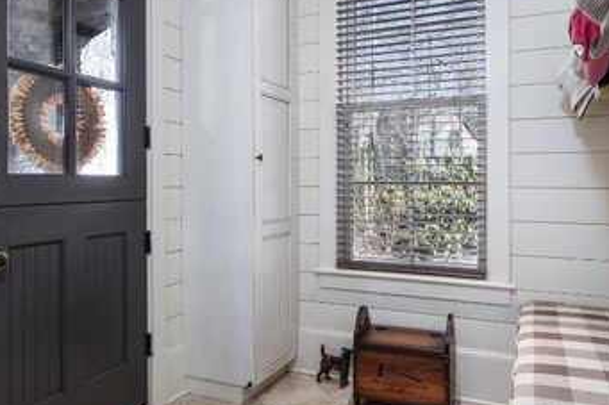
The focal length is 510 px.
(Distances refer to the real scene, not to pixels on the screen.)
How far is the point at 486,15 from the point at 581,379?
1.74 metres

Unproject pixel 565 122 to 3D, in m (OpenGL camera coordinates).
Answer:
(1.21, 0.38, -2.37)

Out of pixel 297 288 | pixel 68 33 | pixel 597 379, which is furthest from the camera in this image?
pixel 297 288

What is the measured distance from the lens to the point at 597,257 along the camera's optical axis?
7.67ft

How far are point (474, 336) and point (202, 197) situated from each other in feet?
5.00

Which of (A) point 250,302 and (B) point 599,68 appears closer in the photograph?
(B) point 599,68

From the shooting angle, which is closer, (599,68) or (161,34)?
(599,68)

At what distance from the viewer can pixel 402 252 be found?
2744 millimetres

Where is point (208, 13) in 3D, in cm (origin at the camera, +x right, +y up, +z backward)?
(-49, 96, -255)

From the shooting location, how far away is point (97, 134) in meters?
2.14

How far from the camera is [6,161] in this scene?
1749mm

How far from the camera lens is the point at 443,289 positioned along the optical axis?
2.62 meters

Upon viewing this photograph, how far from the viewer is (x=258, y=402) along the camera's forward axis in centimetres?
256

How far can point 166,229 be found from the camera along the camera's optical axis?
2.52 meters

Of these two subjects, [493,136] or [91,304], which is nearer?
[91,304]

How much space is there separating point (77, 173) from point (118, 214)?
11.0 inches

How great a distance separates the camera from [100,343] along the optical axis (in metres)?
2.16

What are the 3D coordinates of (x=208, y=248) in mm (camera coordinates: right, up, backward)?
(-484, -230, -2586)

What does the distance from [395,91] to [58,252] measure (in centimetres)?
178

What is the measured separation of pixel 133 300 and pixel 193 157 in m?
0.76

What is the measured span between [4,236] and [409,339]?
1799mm

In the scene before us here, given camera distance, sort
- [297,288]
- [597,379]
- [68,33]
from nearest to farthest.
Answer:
[597,379] < [68,33] < [297,288]

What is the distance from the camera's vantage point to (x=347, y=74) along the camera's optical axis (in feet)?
9.19
